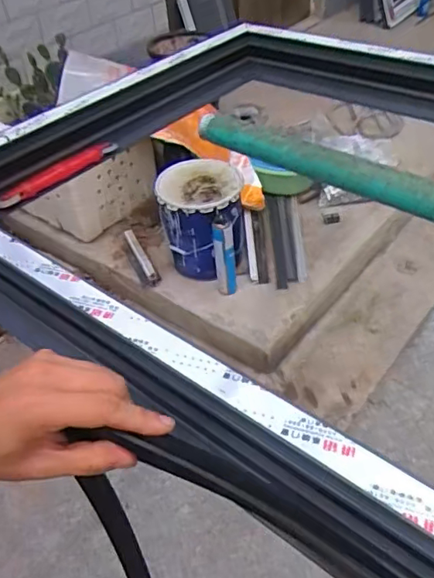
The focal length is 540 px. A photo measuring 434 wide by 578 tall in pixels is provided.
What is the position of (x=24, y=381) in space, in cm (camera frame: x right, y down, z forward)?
(-11.8, 5.6, 33.5)

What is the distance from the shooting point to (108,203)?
2108 mm

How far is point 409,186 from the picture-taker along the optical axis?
0.691 m

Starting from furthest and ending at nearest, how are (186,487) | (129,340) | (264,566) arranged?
(186,487)
(264,566)
(129,340)

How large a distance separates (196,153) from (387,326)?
93.1 cm

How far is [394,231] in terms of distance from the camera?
7.174 feet

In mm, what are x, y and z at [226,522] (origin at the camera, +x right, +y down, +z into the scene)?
(26, 635, 1468)

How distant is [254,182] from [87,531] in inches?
52.62

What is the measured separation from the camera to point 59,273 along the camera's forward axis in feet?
1.573

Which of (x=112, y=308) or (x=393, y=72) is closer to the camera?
(x=112, y=308)

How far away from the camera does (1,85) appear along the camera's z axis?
2313 mm

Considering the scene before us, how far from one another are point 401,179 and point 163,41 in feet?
6.704

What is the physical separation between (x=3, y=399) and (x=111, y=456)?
0.250 ft

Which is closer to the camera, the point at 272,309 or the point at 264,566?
the point at 264,566

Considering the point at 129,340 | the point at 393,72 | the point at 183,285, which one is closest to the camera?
the point at 129,340

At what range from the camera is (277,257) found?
1972mm

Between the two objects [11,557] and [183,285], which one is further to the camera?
[183,285]

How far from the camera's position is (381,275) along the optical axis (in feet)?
6.900

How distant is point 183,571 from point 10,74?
209.7 centimetres

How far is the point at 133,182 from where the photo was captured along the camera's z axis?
2251mm

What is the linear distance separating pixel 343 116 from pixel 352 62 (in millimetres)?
1962

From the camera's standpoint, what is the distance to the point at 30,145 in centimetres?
70.4

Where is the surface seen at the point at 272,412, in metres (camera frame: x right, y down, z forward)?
(0.037, 0.080, 0.351)
